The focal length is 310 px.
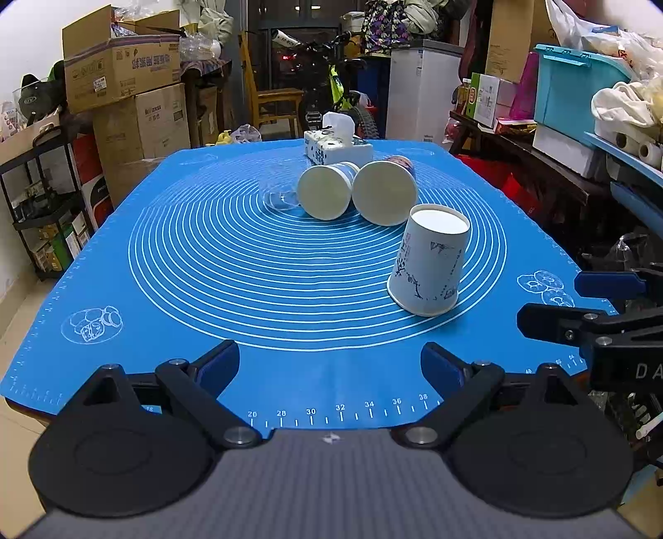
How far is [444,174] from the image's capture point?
548mm

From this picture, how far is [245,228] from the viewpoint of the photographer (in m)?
0.370

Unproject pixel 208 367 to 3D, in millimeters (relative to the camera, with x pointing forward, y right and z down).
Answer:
(111, -49, 38)

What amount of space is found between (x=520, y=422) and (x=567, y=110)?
977 mm

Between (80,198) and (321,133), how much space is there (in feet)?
3.405

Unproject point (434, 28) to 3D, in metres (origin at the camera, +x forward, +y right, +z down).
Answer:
(1.525, 0.695, -1.648)

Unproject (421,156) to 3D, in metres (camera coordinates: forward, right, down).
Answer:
(0.632, 0.198, -0.256)

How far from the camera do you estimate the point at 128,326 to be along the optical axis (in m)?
0.236

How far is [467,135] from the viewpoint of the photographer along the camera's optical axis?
1.231 meters

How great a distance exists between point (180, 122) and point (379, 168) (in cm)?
120.1

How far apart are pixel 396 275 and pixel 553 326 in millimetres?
161

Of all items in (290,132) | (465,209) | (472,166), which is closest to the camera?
(465,209)

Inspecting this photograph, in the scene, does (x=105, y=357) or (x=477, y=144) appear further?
(x=477, y=144)

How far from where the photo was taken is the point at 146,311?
254 millimetres

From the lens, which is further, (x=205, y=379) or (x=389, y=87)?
(x=389, y=87)

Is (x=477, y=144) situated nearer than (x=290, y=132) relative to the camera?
Yes

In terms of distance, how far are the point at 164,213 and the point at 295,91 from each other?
6.628ft

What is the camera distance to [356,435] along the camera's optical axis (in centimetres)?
6.0

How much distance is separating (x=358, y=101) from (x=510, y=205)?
195.2 cm

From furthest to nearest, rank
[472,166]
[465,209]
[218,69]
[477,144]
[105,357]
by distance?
1. [218,69]
2. [477,144]
3. [472,166]
4. [465,209]
5. [105,357]

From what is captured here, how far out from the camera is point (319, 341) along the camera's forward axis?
239 millimetres

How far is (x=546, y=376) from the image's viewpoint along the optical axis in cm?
7.7

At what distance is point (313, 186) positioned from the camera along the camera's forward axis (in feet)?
1.212
